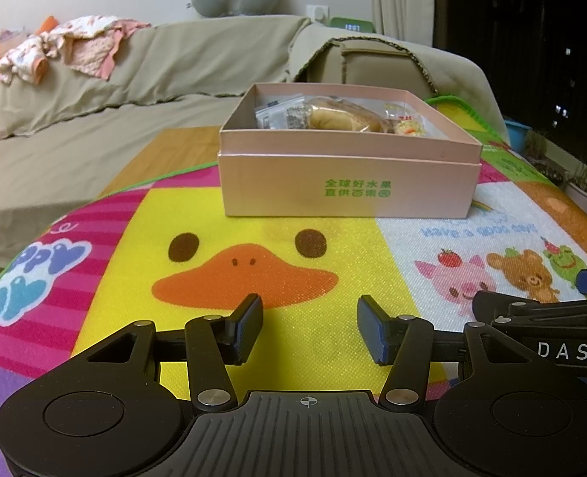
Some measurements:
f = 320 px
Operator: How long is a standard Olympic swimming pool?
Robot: 50 meters
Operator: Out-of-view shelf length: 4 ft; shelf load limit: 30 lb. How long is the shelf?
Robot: 4 ft
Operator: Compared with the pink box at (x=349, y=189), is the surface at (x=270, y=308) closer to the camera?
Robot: yes
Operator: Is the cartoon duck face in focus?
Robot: Yes, it's fairly sharp.
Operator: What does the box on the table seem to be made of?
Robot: It seems to be made of cardboard.
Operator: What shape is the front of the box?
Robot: The front of the box is rectangular.
